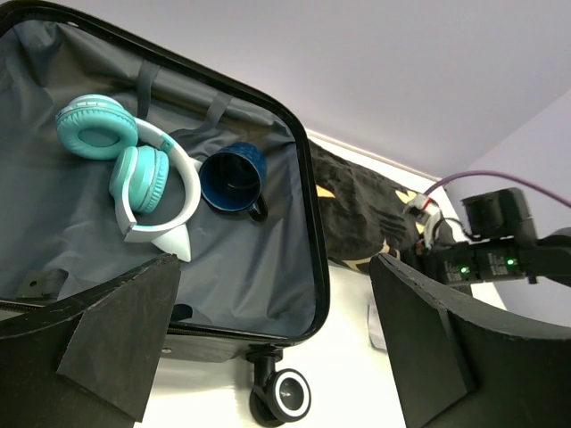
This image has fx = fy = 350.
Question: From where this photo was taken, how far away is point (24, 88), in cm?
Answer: ~45.1 cm

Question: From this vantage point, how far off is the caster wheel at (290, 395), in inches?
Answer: ~15.2 in

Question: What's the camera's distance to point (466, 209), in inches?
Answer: ~18.2 in

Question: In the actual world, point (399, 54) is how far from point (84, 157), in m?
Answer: ~0.610 m

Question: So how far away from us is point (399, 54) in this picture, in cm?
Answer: ~70.6 cm

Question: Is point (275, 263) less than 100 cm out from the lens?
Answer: Yes

